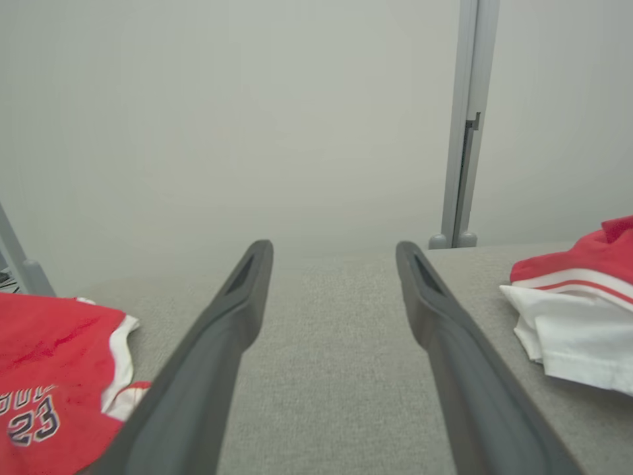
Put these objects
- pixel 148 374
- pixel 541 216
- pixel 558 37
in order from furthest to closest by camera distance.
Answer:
pixel 541 216
pixel 558 37
pixel 148 374

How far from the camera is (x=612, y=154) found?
2.022 ft

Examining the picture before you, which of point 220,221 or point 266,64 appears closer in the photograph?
point 266,64

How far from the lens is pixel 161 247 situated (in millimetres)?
765

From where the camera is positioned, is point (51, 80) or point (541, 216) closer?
point (51, 80)

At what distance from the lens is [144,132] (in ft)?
2.120

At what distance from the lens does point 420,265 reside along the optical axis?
9.2 cm

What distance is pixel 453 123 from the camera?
2.003ft

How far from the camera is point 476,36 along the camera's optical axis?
54.4 centimetres

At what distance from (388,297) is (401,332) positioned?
0.178 feet

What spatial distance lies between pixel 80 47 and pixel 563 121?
92.8cm

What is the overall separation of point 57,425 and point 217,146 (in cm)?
52.4

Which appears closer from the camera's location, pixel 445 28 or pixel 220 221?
pixel 445 28

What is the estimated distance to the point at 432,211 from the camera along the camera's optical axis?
695 mm

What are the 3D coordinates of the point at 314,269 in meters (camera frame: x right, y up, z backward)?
(-0.001, -0.042, -0.418)

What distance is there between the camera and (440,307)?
7.6 cm

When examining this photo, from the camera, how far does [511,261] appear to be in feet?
1.258

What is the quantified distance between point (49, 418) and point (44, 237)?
0.694 meters

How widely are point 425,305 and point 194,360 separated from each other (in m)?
0.053

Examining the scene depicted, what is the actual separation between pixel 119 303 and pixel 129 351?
109 mm

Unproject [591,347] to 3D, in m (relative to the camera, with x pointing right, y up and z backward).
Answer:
(0.185, -0.074, -0.199)

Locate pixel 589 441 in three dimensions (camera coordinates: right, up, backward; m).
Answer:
(0.173, -0.130, -0.186)

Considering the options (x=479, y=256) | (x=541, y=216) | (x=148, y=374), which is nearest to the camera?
(x=148, y=374)
